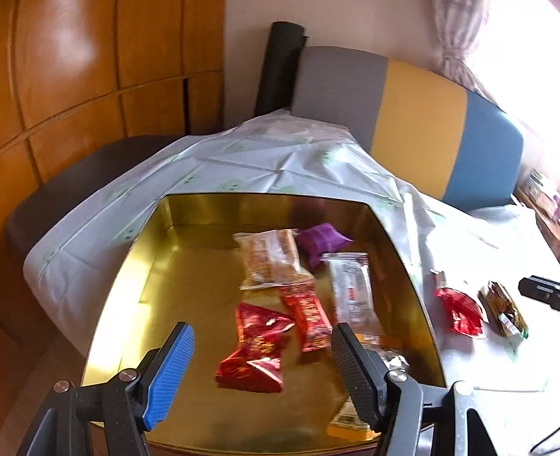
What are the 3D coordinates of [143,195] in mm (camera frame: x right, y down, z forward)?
(-238, -63, 384)

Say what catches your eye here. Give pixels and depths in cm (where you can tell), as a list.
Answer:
- red foil packet (258,348): 18.1 cm
- black post (278,67): 97.9 cm
- purple wrapper (322,240): 27.1 cm
- gold tin tray (171,308): 22.1 cm
- white bar (352,292): 22.4 cm
- clear cracker pack (272,258)

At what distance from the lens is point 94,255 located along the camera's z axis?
0.26 meters

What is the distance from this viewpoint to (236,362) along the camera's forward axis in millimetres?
172

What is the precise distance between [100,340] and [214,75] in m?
1.39

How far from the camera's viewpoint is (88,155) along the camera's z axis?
57.4 cm

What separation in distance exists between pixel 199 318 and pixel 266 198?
0.542 feet

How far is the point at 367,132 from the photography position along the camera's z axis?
0.93 meters

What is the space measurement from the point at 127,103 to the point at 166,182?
1.919ft

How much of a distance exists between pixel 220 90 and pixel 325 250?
1.35m

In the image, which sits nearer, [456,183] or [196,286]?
[196,286]

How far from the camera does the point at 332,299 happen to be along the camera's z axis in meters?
0.24

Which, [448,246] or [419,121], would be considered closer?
[448,246]

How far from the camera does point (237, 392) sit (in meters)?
0.17

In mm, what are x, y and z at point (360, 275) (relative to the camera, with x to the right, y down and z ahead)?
(82, 46, 235)

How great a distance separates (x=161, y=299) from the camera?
0.23 m

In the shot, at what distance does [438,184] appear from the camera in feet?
2.94

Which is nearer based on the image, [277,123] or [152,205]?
[152,205]
